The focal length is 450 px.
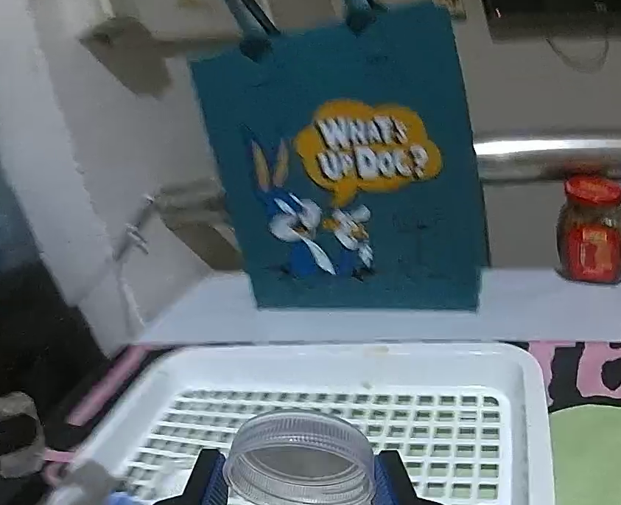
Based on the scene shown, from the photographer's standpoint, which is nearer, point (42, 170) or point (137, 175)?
point (42, 170)

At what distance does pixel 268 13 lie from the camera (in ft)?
3.217

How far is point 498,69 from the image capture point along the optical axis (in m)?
1.322

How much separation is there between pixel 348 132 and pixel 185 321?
11.69 inches

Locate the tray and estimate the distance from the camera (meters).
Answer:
[532, 411], 0.231 meters

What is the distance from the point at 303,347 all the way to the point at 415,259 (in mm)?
155

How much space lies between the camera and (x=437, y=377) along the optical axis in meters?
0.307

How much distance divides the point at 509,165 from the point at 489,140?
36 millimetres

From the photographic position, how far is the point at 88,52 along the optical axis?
516 millimetres

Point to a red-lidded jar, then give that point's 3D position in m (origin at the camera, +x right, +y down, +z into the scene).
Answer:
(595, 231), at (0.278, -0.034, 0.382)

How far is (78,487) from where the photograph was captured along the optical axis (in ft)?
0.852

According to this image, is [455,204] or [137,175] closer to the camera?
[455,204]

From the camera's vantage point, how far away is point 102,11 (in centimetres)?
48.4

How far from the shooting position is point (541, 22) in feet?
3.916

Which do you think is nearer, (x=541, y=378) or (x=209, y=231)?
(x=541, y=378)

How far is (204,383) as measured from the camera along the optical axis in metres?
0.376

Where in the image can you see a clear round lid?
(300, 474)

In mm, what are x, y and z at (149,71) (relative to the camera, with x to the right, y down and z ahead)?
(-237, -287, 624)

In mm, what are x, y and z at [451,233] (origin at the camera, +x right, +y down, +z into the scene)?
(132, -21, 412)

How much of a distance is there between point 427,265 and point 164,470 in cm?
30.1
